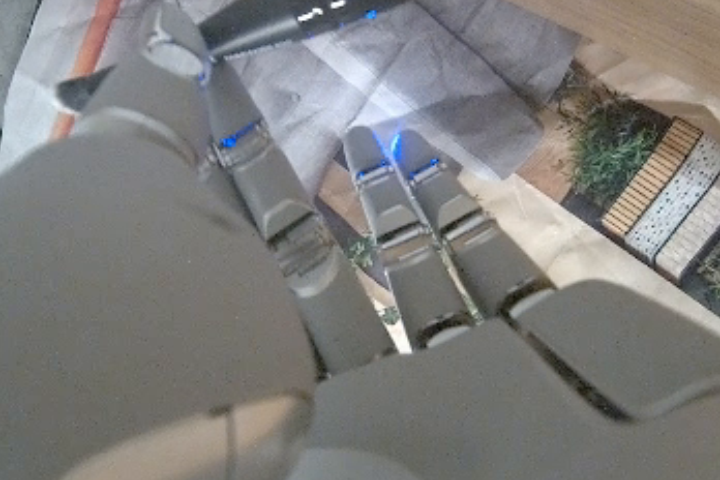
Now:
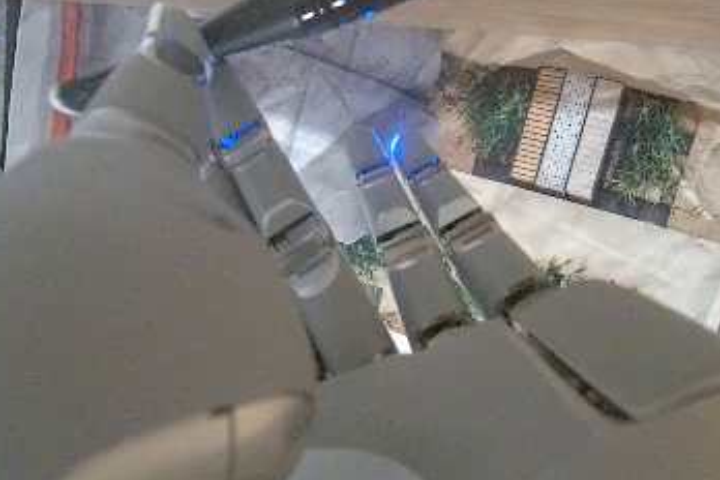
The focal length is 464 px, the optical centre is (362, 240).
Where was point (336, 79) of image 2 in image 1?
[441, 44]
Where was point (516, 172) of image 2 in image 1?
[607, 220]
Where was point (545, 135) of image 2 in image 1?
[654, 193]
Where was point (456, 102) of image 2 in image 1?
[570, 121]
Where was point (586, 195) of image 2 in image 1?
[675, 272]
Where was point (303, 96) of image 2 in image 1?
[398, 48]
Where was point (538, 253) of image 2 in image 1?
hidden
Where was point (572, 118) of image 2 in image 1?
[691, 187]
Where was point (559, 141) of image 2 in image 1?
[667, 205]
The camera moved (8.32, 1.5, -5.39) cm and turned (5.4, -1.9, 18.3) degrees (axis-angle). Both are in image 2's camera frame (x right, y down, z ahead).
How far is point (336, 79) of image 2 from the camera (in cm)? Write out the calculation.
Match in image 1: (441, 44)
Lens distortion: small, but non-square pixels can throw off triangulation
Depth ≈ 62.2 cm
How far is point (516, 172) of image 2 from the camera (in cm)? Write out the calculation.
Match in image 1: (607, 220)
Lens distortion: small
With the camera's turn undone = (607, 220) rotated by (-5.4, 1.9, -18.3) degrees = (613, 184)
Parallax in x = 613 − 516 = 97 px
Pixels from centre = 613 − 362 = 251 px
Depth = (focal length × move right − pixels from centre × move ahead) / parallax = (464 × 8.32 − 251 × (-5.39)) / 97 = (3860.48 − (-1352.89)) / 97 = 5213.37 / 97 = 53.7 cm
